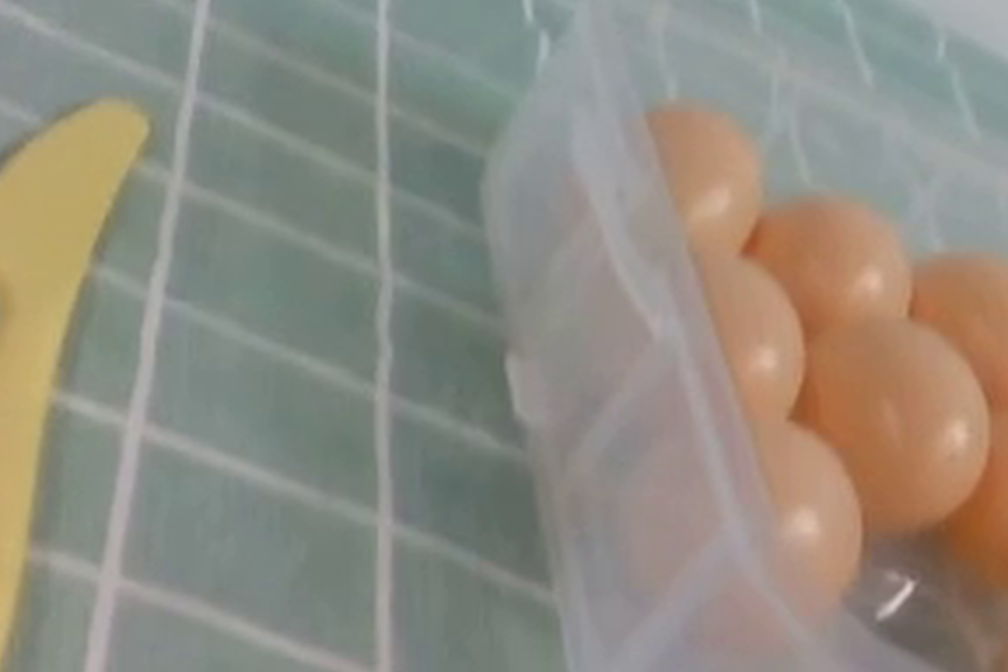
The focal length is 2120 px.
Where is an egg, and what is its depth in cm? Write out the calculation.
Position in the image: (890, 397)
Edges: (842, 326), (953, 508)
Apparent span = √((953 - 842)² + (508 - 326)²) = 213 px
Real span ≈ 4.3 cm
Depth = focal length × real span / apparent span = 2120 × 4.3 / 213 = 42.8 cm
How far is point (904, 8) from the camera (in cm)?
79.3
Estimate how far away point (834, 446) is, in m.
0.432
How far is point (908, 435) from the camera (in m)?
0.428
